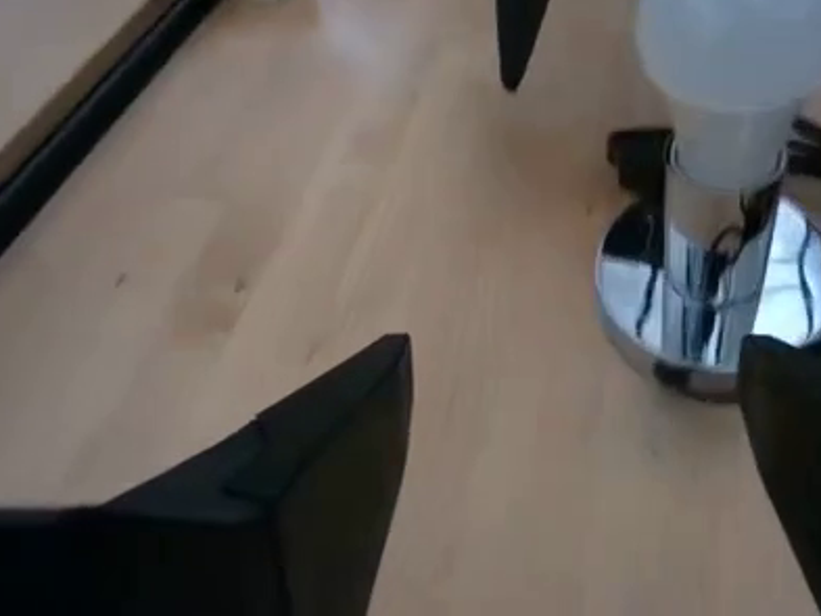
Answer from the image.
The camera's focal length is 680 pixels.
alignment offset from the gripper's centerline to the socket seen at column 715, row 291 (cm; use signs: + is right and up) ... +7.0, -5.3
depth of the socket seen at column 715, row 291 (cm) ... 26.9
